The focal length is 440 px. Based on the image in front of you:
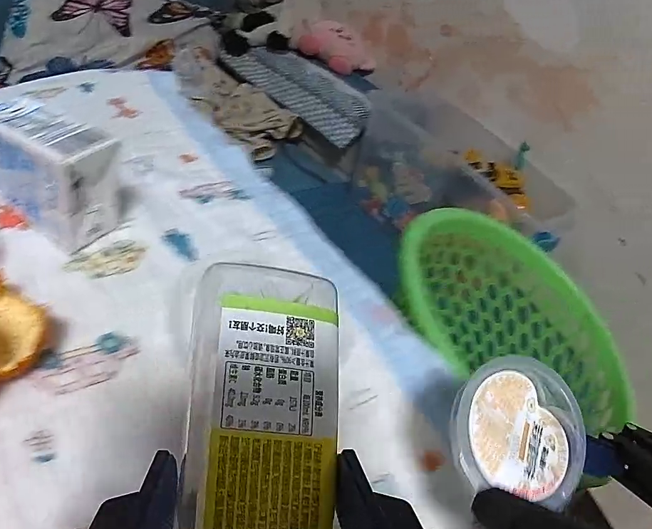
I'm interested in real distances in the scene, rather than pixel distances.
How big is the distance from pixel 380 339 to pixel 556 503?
0.457ft

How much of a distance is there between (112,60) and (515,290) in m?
0.991

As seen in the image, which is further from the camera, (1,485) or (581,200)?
(581,200)

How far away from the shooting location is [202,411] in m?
0.104

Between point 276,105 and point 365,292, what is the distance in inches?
36.24

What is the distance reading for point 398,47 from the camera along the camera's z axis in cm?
108.1

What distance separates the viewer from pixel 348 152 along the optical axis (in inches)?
38.94

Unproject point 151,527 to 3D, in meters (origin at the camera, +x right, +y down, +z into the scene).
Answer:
(-0.037, 0.056, 0.077)

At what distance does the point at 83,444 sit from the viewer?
15.0cm

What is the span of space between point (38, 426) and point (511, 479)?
19.7 cm

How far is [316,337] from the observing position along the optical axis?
0.398 feet

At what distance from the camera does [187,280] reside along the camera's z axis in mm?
238

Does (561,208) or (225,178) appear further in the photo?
(561,208)

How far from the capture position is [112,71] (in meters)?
0.444

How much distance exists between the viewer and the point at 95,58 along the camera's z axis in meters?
0.875

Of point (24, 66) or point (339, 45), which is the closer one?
point (24, 66)

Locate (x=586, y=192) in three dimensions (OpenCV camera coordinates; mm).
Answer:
(575, -183, 837)

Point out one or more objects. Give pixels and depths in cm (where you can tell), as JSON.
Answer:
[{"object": "golden wrapper", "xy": [3, 323], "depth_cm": 15.5}, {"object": "empty transparent bottle", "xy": [259, 480]}, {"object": "small white carton", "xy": [53, 174], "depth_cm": 19.0}]
